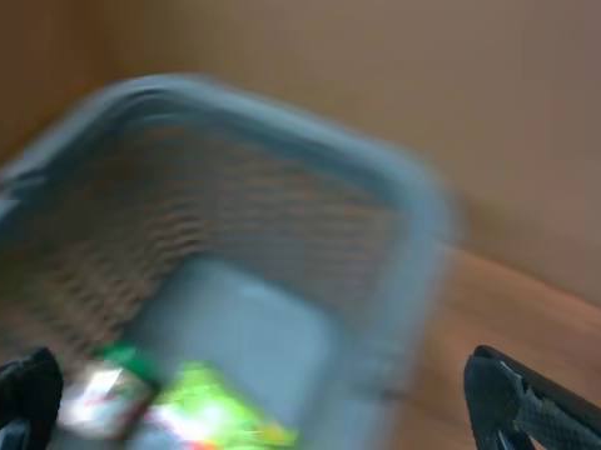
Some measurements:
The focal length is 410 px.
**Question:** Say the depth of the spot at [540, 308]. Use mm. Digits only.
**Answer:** 561

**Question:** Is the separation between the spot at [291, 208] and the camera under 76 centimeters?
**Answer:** Yes

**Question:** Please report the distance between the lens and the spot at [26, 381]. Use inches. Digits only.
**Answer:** 3.0

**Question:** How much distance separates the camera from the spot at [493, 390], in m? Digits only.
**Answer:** 0.087

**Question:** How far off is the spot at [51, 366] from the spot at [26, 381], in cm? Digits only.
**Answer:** 1.1

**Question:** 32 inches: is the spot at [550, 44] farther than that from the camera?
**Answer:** No

